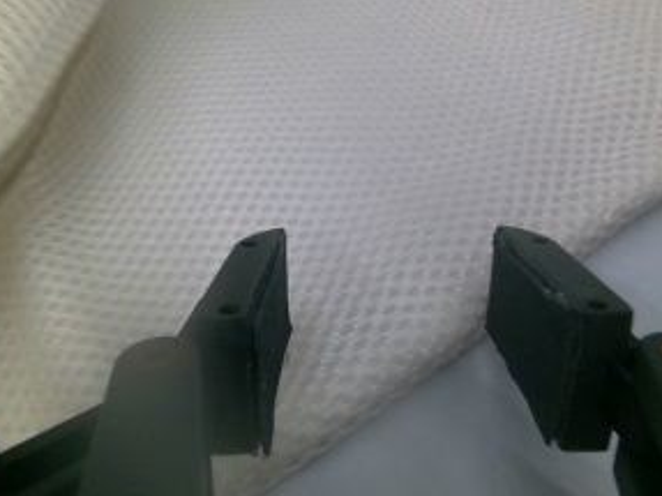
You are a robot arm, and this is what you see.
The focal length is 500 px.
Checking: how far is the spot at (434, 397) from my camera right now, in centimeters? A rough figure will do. Somewhere near 11 cm.
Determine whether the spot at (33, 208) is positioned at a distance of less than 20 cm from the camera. yes
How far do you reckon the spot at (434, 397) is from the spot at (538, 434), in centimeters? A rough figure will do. About 3 cm apart.
